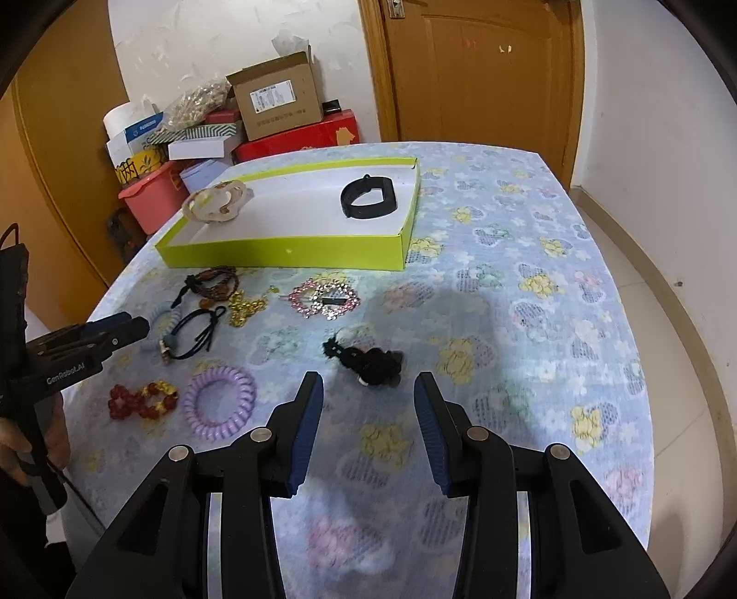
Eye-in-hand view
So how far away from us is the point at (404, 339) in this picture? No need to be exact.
Maybe 170 mm.
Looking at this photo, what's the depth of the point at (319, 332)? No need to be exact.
The depth is 183 mm.
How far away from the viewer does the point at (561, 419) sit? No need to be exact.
Approximately 119 mm.
